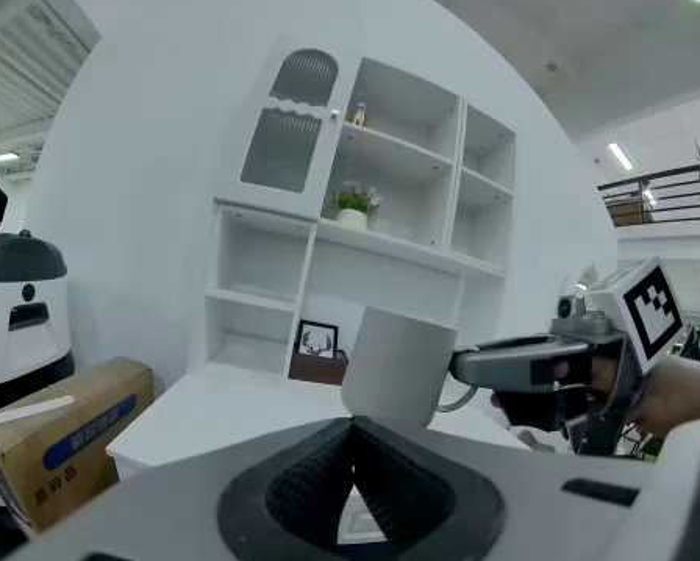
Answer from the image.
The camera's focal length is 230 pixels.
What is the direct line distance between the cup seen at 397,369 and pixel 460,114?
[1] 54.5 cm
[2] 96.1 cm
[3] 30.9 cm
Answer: [2]
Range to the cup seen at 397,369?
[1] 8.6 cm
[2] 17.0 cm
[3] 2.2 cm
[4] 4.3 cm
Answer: [2]
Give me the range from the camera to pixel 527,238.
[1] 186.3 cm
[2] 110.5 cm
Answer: [2]
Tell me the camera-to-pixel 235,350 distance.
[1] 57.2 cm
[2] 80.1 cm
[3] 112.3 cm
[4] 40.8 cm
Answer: [2]
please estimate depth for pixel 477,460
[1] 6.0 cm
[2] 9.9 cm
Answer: [1]
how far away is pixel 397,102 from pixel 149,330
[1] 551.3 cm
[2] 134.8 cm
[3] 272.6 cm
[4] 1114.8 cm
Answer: [2]
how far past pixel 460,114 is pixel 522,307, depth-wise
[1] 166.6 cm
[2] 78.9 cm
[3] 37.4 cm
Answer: [3]
